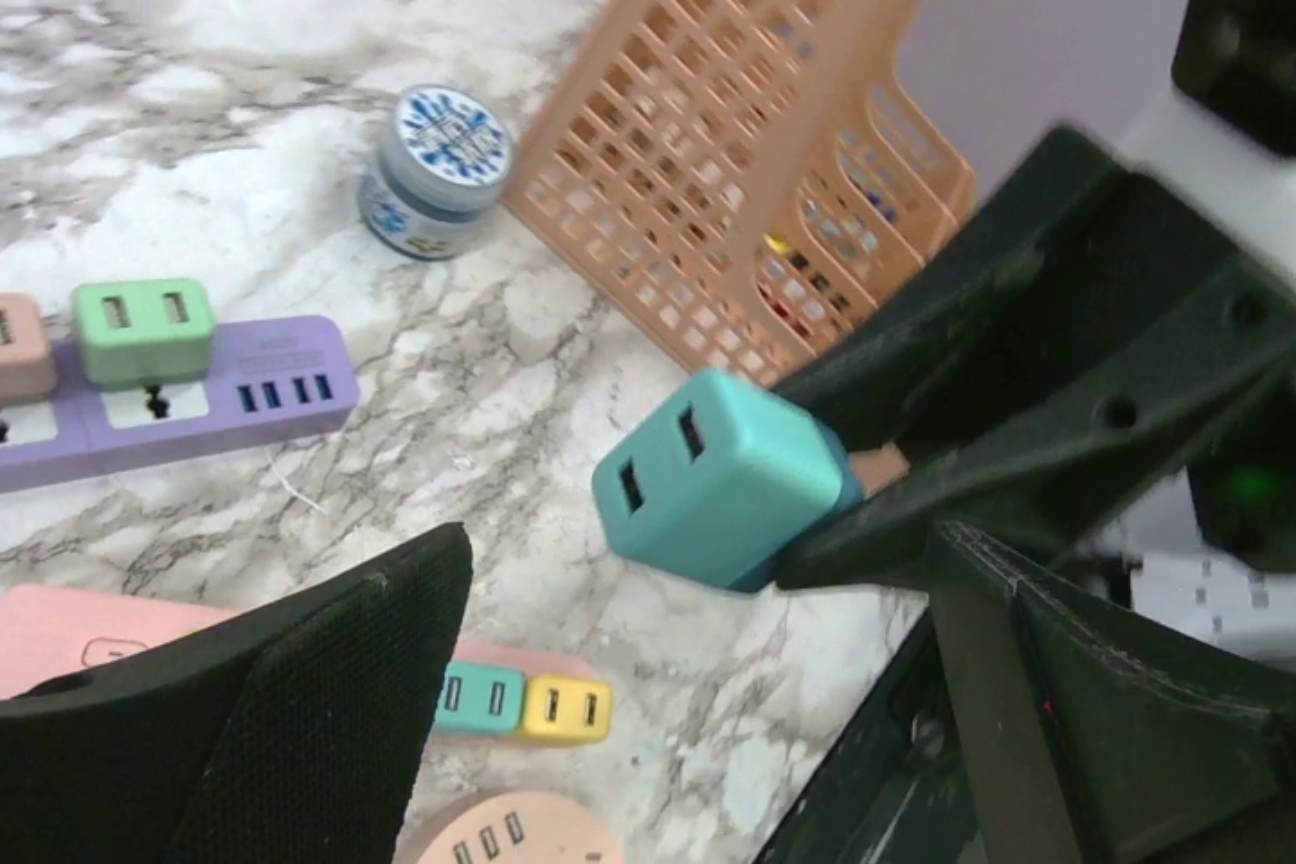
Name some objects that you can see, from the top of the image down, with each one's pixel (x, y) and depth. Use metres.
1. small jar: [441, 159]; 0.390 m
2. beige plastic basket: [747, 182]; 0.409 m
3. green block: [128, 333]; 0.278 m
4. yellow block: [558, 710]; 0.328 m

